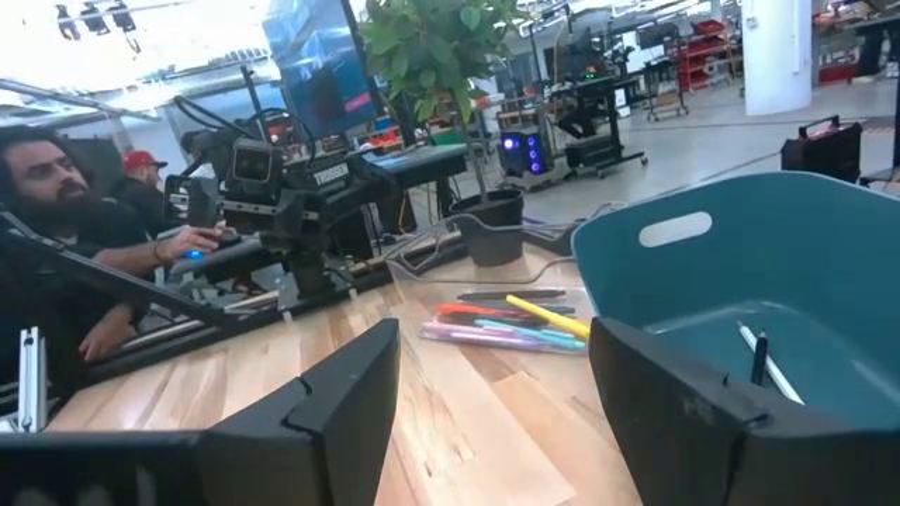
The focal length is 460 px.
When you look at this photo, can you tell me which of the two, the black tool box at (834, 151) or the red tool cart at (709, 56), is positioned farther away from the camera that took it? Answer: the red tool cart
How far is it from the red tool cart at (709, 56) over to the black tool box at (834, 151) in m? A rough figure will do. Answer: 3.54 m
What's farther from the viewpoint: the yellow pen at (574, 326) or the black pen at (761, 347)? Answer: the yellow pen
